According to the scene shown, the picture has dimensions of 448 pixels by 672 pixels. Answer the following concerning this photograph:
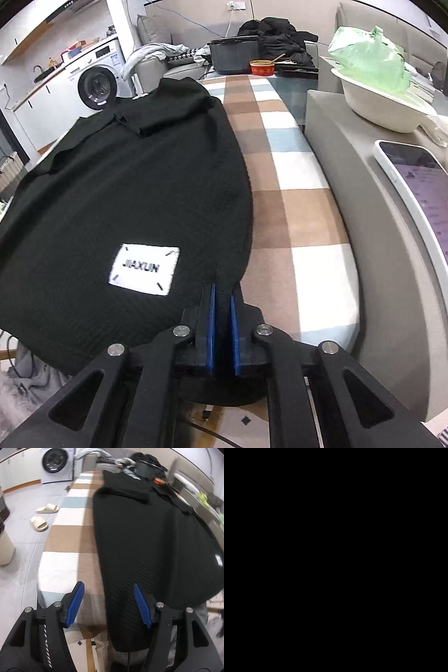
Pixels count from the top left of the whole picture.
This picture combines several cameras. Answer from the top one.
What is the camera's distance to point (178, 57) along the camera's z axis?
1.426m

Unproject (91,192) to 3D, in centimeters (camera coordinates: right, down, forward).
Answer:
(-17.8, -4.5, 24.4)

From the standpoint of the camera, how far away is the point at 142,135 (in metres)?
0.315

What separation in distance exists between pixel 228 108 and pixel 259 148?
16.1 cm

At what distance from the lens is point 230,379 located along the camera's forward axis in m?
0.098

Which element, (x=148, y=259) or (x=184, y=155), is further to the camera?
(x=184, y=155)

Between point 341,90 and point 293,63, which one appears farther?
point 293,63

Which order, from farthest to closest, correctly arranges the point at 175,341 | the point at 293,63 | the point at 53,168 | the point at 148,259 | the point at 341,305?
the point at 293,63
the point at 53,168
the point at 148,259
the point at 341,305
the point at 175,341

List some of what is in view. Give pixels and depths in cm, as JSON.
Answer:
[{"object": "table cover", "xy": [293, 192], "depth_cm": 19.6}, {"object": "black garment", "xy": [128, 192], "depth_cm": 22.5}, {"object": "white label", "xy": [143, 269], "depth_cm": 15.9}]

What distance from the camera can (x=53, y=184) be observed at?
0.273m

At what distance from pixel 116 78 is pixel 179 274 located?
2.262m

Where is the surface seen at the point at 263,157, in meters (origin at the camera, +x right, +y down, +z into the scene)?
(0.046, -0.079, 0.238)

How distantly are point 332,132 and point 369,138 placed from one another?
0.042 metres

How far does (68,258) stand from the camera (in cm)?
18.0

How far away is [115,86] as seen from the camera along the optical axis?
156.5 cm

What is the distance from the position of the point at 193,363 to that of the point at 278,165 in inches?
8.31

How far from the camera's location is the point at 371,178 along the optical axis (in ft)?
0.421

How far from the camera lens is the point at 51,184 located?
272 mm
